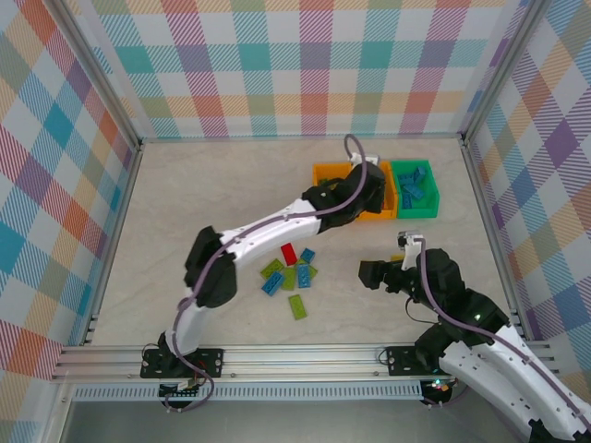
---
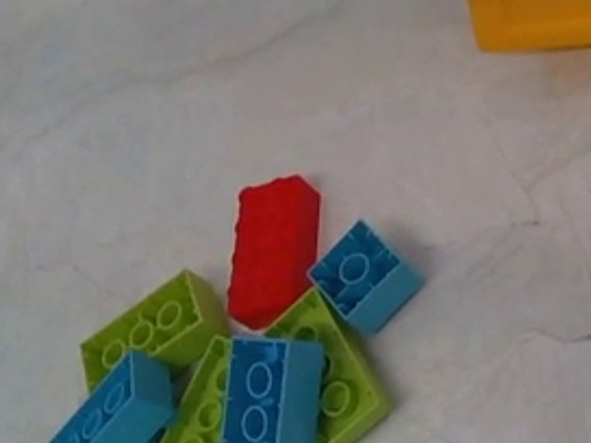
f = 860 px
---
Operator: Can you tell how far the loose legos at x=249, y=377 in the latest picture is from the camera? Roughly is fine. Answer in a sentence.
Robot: The depth of the loose legos at x=249, y=377 in the latest picture is 32 cm.
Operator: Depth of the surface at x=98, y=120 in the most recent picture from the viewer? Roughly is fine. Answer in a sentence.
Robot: The surface at x=98, y=120 in the most recent picture sits 53 cm from the camera.
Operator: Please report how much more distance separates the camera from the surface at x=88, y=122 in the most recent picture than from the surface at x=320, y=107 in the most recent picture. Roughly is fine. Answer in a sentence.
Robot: The difference in camera distance, the surface at x=88, y=122 in the most recent picture minus the surface at x=320, y=107 in the most recent picture, is 11 cm.
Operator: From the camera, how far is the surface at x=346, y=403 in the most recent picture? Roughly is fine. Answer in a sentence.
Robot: The distance from the camera to the surface at x=346, y=403 in the most recent picture is 32 cm.
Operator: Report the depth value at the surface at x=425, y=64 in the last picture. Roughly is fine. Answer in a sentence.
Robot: Seen from the camera, the surface at x=425, y=64 in the last picture lies at a depth of 40 cm.
